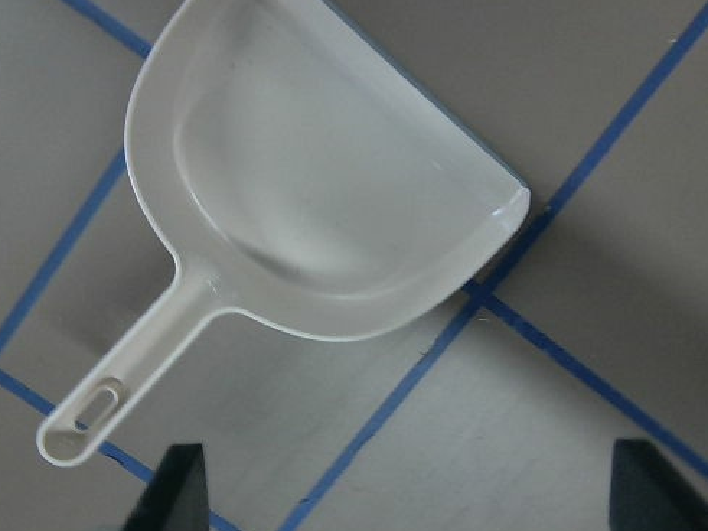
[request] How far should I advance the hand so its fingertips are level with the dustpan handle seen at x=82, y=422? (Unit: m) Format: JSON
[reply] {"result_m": 0.224}
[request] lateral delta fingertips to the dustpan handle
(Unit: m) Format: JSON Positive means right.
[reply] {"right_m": -0.181}
